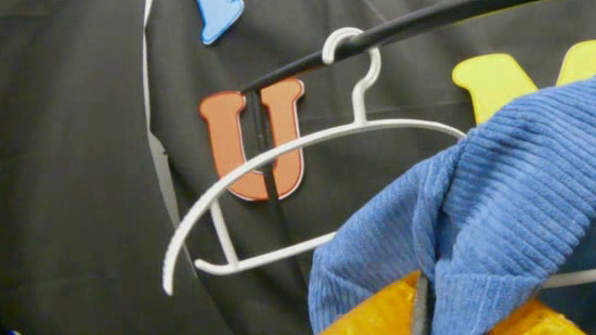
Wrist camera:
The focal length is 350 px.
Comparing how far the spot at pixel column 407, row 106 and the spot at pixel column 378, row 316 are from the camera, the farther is the spot at pixel column 407, row 106.
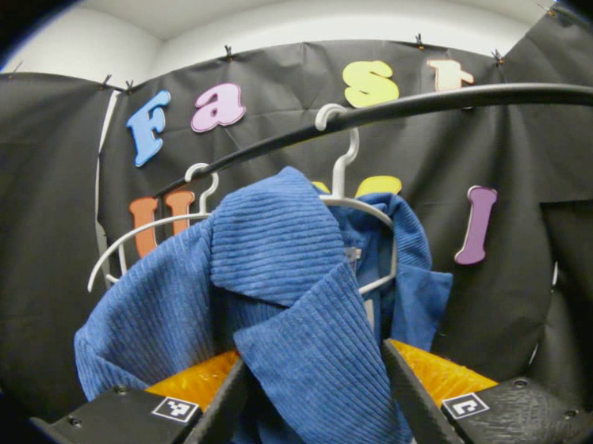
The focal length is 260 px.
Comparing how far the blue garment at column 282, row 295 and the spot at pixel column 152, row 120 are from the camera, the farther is the spot at pixel column 152, row 120.
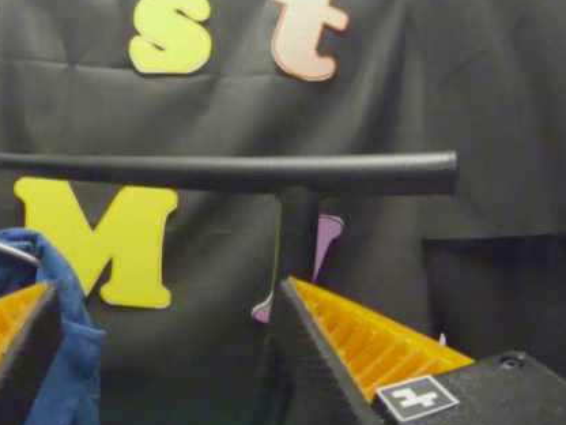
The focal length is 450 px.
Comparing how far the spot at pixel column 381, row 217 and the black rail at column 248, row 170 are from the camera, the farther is the spot at pixel column 381, row 217.
